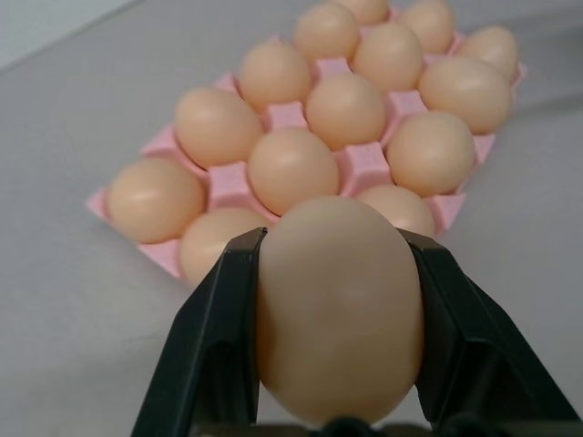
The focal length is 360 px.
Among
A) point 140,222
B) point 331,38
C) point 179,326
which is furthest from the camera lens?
point 331,38

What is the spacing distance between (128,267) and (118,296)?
1.4 centimetres

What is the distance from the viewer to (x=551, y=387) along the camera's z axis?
5.8cm

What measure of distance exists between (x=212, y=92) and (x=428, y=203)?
0.109m

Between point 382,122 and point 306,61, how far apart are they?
0.053 meters

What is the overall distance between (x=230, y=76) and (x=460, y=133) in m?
0.117

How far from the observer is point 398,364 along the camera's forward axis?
0.069 metres

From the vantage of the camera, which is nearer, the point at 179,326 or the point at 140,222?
the point at 179,326

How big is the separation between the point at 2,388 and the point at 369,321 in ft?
0.502

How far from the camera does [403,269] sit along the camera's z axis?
0.244 ft

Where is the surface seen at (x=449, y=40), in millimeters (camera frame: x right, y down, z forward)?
(96, -111, 216)

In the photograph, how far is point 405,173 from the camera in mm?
158

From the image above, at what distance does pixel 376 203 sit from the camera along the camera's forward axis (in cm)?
14.4

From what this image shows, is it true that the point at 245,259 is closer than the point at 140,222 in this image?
Yes

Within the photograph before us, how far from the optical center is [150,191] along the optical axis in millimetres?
140

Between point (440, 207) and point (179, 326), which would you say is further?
point (440, 207)

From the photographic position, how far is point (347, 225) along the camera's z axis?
0.077 m

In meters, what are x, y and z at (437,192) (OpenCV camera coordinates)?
(0.065, -0.013, 0.159)

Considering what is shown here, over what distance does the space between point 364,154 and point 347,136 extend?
0.012m

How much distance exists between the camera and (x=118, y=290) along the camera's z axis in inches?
6.31

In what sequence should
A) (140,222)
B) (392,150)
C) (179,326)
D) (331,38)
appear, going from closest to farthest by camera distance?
(179,326)
(140,222)
(392,150)
(331,38)

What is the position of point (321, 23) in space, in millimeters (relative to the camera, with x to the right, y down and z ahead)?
(16, -109, 196)

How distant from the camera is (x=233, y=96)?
16.9 cm
